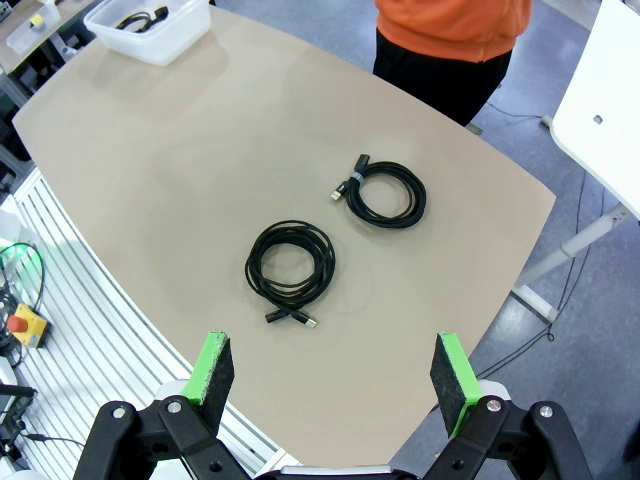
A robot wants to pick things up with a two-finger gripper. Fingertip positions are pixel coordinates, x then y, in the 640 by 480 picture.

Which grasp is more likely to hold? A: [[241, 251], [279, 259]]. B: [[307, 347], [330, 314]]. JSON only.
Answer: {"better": "A", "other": "misses"}

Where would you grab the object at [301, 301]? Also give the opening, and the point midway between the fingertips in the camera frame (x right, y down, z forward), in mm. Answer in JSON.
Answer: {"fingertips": [[303, 277], [336, 288]], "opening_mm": 50, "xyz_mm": [-1, 49, 514]}

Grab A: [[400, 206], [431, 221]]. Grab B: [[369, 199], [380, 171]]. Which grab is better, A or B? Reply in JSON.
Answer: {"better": "A", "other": "too_narrow"}

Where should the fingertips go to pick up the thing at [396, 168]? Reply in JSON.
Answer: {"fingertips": [[357, 229], [370, 199]]}

